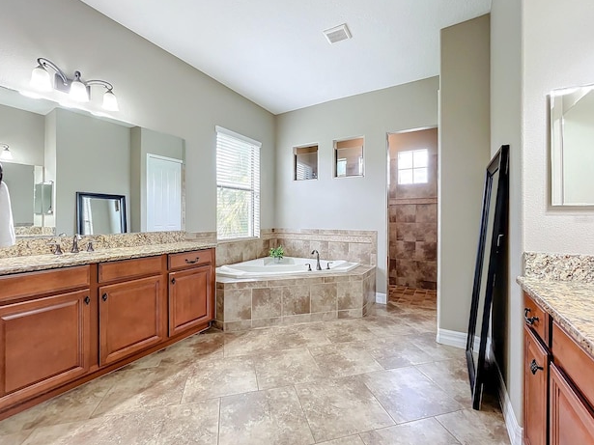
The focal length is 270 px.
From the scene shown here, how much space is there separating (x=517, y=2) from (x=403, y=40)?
1.50 metres

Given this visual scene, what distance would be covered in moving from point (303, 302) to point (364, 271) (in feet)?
2.89

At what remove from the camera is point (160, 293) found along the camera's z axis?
2.35 meters

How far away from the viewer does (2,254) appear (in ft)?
6.22

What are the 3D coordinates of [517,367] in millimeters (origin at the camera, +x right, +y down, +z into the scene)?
(1154, 757, 1392)

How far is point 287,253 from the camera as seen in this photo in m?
4.55

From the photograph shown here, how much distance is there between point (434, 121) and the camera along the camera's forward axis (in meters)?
3.42

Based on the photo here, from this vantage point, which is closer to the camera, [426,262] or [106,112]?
[106,112]

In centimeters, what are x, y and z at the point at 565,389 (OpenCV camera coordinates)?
(86, 53, 84)

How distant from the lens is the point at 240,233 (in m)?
4.14

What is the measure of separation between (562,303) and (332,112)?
3811 mm

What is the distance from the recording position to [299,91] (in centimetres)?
385

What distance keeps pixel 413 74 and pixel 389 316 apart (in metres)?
3.04

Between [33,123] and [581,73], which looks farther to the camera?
[33,123]

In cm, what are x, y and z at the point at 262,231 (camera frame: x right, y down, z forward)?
(-57, 14, 446)

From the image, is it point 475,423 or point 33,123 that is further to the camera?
point 33,123

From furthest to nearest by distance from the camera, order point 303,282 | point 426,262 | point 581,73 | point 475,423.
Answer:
1. point 426,262
2. point 303,282
3. point 475,423
4. point 581,73

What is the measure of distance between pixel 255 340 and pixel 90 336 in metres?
1.34

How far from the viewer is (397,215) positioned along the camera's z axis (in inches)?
188

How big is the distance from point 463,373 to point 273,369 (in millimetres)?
1461

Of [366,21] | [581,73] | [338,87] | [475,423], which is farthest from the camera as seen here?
[338,87]

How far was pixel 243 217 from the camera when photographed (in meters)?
4.21

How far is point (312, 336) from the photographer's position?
108 inches
